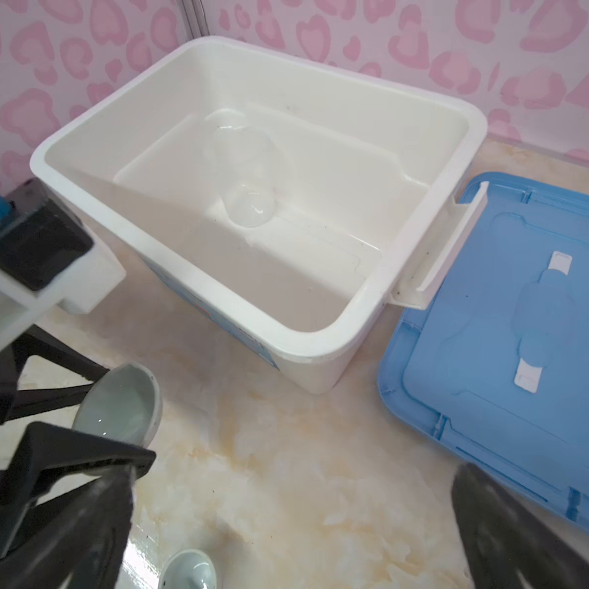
Input: Looking at this frame, should the TCP go left to align with the blue lid at (550,366)? (yes/no)
Output: No
Input: Give the lateral move that would center the gripper on the white bin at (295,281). Use inches. Answer in a sentence.
Output: The lateral shift required before the jaws line up with the white bin is 0.4 inches to the right.
Input: How far away along the pointing direction is the blue lid at (550,366) from the gripper fingertips in inches? Answer in a sentence.
Output: The axial distance from the jaws to the blue lid at (550,366) is 7.3 inches.
Input: Along the approach direction, how far must the gripper still advance to reach the white bin in inches? Answer in a sentence.
Output: In the pointing direction, the distance still to close between the jaws and the white bin is 11.8 inches.
